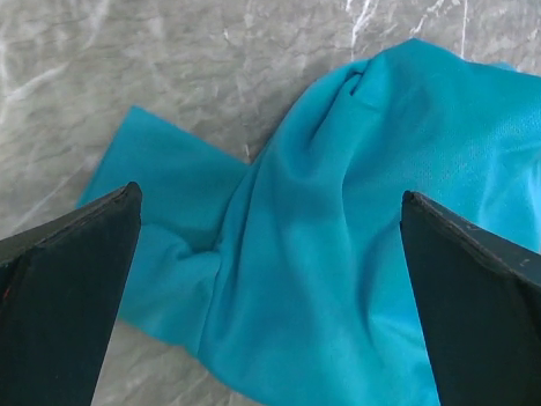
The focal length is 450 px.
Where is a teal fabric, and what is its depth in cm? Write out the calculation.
Position in the image: (269, 270)
Edges: (244, 393), (374, 58)
Apparent size = sqrt((374 - 244)^2 + (393 - 58)^2) = 359 px
Physical size ≈ 19.2 cm
Distance = focal length * physical size / apparent size = 450 * 19.2 / 359 = 24.1 cm
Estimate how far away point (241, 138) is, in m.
0.256
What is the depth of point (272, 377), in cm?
22.4
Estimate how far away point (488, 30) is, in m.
0.369
